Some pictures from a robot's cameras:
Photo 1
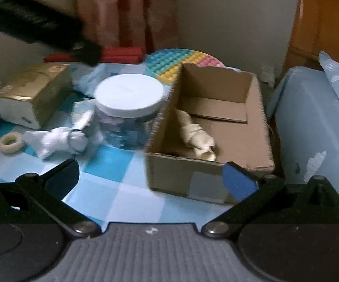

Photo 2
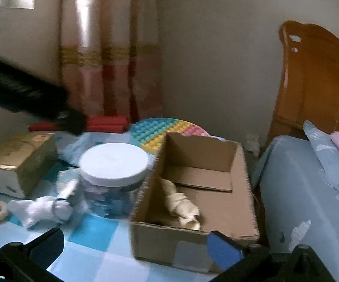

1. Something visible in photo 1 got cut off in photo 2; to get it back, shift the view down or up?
down
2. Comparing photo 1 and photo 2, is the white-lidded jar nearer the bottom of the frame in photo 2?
yes
